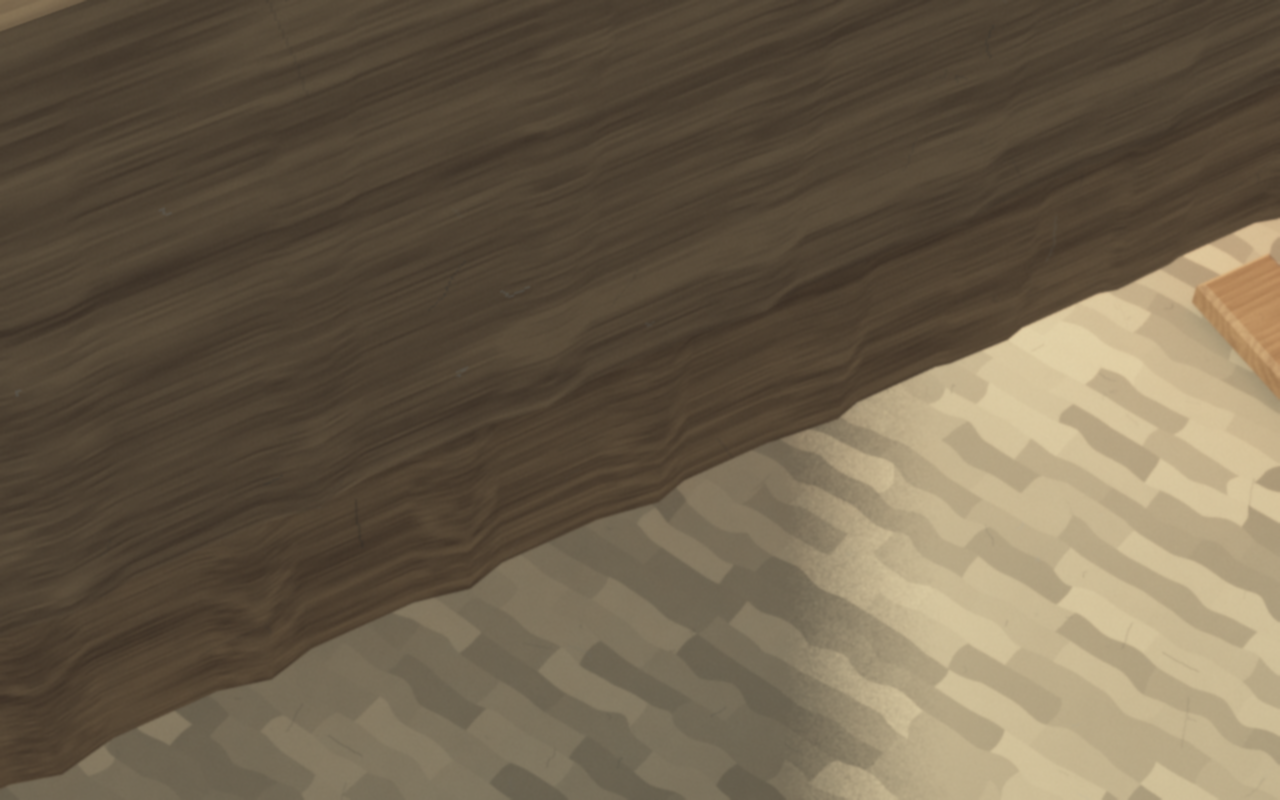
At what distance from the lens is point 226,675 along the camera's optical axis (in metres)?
0.712

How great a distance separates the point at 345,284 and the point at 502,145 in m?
0.040

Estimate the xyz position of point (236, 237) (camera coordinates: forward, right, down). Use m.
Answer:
(0.543, -0.074, -0.030)

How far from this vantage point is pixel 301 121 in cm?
53.0

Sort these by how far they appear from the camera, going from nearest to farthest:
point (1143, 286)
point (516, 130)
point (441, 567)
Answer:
point (516, 130) → point (441, 567) → point (1143, 286)

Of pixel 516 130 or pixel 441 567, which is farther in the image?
pixel 441 567

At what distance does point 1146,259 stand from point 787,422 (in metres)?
0.114

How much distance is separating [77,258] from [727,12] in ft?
0.443

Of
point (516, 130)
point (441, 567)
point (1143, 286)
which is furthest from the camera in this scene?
point (1143, 286)

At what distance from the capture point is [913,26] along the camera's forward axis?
1.994 feet

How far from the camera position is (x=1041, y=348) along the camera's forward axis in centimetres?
96.4

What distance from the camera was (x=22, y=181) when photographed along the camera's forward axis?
504 millimetres

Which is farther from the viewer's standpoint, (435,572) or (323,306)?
(435,572)

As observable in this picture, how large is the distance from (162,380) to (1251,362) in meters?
0.490

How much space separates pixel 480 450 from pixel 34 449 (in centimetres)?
16.2

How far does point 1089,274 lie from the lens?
2.610 ft

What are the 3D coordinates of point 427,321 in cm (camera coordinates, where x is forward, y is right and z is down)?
(59.1, -4.2, -1.6)

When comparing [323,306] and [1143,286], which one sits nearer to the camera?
[323,306]

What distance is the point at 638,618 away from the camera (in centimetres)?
89.3

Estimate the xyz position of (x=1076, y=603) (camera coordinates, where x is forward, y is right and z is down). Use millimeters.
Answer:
(903, 132, 62)

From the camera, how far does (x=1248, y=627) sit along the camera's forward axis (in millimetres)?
900

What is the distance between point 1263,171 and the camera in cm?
80.5

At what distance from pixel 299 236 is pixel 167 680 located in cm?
18.5
